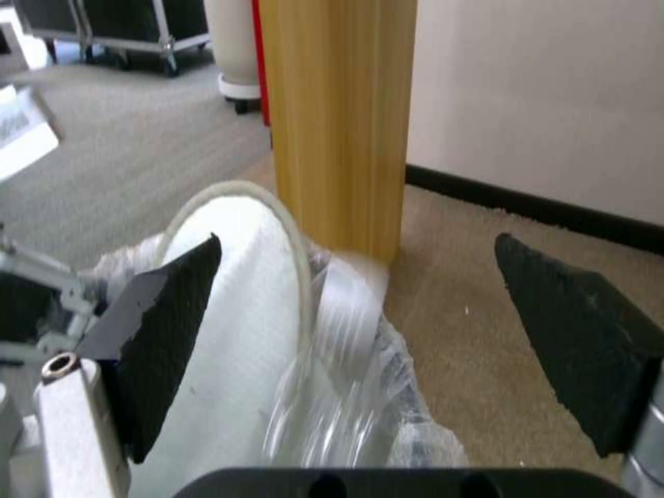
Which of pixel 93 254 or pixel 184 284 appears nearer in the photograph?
pixel 184 284

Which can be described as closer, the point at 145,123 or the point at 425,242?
the point at 425,242

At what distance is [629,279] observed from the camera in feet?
2.317

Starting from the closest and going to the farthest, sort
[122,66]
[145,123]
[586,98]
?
[586,98] → [145,123] → [122,66]

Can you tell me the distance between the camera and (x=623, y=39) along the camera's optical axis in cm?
65.1

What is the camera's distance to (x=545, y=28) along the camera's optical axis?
701mm

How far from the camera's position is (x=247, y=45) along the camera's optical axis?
146.7 cm

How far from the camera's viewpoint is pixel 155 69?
2005 millimetres

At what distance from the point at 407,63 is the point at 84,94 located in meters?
1.831

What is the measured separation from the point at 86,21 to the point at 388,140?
2329mm

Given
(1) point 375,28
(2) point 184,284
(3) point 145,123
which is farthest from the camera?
(3) point 145,123

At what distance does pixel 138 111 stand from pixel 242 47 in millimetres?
531

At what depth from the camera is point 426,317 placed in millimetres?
592

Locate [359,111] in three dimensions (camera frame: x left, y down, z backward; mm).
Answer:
(-34, -132, -433)

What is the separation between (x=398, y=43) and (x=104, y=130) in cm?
135.0

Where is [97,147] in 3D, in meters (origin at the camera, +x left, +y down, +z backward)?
(0.892, -0.284, -1.259)

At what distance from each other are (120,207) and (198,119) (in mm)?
579

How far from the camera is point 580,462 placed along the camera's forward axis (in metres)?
0.424

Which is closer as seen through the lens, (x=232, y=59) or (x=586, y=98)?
(x=586, y=98)

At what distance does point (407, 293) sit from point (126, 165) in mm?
1027

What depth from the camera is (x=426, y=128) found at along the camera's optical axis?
2.989 feet

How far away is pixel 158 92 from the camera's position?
5.576 ft

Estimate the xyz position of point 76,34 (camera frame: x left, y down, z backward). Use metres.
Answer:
(1.584, -0.984, -2.055)
